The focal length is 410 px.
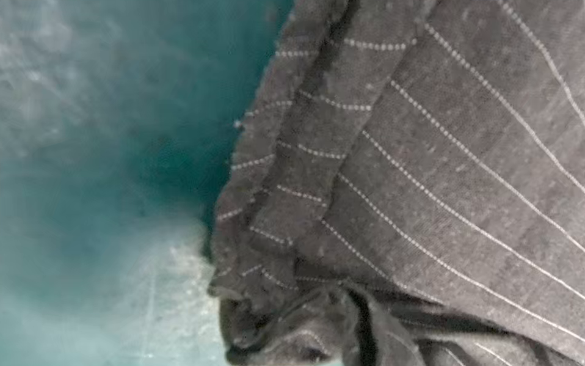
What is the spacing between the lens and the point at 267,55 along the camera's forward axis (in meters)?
0.09

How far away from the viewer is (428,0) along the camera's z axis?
0.265 ft

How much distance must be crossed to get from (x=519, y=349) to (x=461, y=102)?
0.10 meters

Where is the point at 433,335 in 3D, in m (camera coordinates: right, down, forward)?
(0.043, 0.044, 0.118)

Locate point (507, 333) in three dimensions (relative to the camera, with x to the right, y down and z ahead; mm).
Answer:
(76, 50, 131)

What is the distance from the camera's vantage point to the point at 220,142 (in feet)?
0.29

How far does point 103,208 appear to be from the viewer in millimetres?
90

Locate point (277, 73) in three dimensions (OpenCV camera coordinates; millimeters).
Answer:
(-2, -20, 85)

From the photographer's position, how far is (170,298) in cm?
10.3

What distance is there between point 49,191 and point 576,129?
0.12m

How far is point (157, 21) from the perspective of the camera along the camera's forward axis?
0.08 meters

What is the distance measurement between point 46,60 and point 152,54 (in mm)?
15

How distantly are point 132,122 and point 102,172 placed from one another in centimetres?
1.1

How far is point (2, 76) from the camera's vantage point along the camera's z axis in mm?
78

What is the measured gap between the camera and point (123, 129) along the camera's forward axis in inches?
3.33

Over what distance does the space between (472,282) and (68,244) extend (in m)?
0.10

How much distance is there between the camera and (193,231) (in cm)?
9.7

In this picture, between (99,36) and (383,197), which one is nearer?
(99,36)

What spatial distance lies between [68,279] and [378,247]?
67 millimetres

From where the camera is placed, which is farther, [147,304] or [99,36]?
[147,304]
